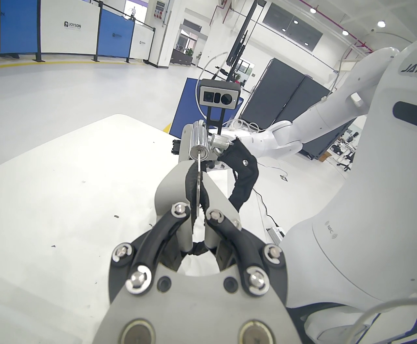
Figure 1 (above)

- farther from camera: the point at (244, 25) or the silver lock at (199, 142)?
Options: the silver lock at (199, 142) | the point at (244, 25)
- the point at (244, 25)
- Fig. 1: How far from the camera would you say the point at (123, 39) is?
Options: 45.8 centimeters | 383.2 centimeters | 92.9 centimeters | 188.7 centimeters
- 383.2 centimeters
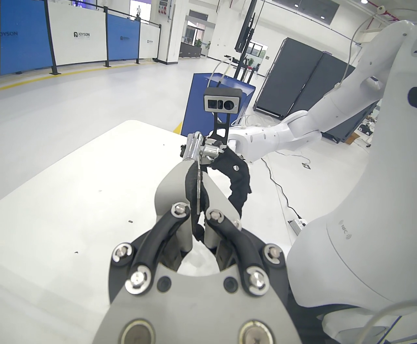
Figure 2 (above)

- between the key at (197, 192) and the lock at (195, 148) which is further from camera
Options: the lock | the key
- the lock
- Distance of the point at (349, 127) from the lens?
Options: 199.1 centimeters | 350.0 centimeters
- 350.0 centimeters
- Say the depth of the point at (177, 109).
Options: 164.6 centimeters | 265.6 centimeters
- 265.6 centimeters
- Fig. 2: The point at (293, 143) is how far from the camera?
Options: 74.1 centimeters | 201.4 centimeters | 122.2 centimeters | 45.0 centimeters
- 45.0 centimeters
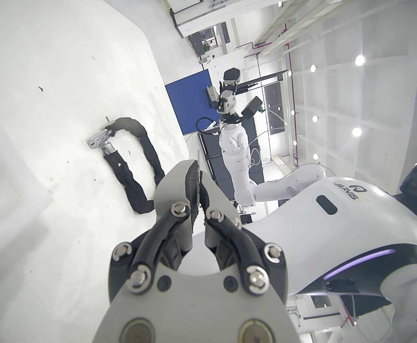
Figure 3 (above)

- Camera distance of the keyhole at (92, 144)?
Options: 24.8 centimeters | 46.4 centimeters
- 24.8 centimeters
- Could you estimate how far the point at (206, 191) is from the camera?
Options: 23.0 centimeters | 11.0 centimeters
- 11.0 centimeters
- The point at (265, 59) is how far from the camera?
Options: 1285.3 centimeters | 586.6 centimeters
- 586.6 centimeters
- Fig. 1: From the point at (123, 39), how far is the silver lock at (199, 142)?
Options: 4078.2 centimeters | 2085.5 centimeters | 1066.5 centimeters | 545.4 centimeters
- 545.4 centimeters
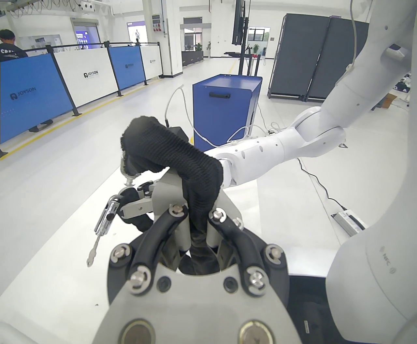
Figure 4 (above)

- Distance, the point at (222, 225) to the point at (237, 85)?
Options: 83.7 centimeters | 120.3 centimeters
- 120.3 centimeters
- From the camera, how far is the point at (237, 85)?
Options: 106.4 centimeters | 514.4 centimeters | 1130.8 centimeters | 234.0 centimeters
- 106.4 centimeters
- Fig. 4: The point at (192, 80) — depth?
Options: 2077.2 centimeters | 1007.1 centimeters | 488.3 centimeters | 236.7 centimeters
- 488.3 centimeters
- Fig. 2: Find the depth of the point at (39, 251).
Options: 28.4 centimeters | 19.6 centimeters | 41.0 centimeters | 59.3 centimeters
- 28.4 centimeters
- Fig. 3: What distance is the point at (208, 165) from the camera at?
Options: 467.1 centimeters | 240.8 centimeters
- 467.1 centimeters
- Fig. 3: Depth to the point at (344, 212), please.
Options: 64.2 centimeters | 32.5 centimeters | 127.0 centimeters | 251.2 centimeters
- 32.5 centimeters
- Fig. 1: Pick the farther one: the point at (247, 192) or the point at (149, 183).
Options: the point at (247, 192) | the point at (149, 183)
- the point at (149, 183)
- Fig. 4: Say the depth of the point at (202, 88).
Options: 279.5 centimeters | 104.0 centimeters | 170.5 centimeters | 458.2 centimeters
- 104.0 centimeters
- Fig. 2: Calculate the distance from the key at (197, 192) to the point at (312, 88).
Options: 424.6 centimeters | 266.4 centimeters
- 424.6 centimeters
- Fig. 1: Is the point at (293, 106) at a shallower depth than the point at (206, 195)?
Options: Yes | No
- No
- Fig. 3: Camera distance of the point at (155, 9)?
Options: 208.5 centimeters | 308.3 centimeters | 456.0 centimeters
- 308.3 centimeters
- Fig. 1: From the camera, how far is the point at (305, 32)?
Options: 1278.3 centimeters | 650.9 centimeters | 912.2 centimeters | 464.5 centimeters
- 464.5 centimeters
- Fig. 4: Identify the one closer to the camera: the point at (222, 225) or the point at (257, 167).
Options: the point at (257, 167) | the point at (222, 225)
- the point at (222, 225)
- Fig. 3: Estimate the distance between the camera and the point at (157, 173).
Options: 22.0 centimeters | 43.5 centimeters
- 43.5 centimeters
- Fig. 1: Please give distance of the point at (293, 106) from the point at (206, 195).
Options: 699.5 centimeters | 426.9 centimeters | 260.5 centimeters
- 426.9 centimeters
